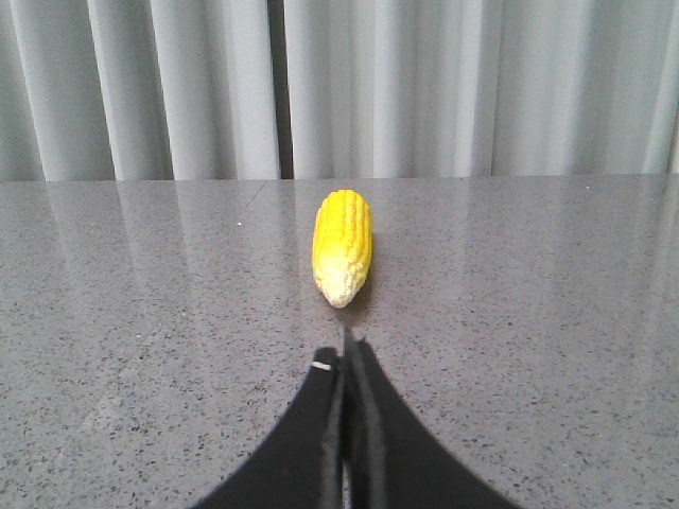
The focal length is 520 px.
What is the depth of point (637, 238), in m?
0.484
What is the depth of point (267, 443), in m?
0.077
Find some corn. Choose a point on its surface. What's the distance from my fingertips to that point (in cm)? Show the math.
Where the fingertips would meet: pixel (349, 385), depth ≈ 11.7 cm
Corn: pixel (343, 233), depth ≈ 38.8 cm
Forward = object depth - fingertip depth = 38.8 - 11.7 = 27.1 cm
Right of the fingertips ≈ 0.2 cm
Down from the fingertips ≈ -3.8 cm
Straight-line distance = √(forward² + right² + down²) = √(27.1² + 0.2² + (-3.8)²) = 27.4 cm
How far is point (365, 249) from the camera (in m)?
0.384
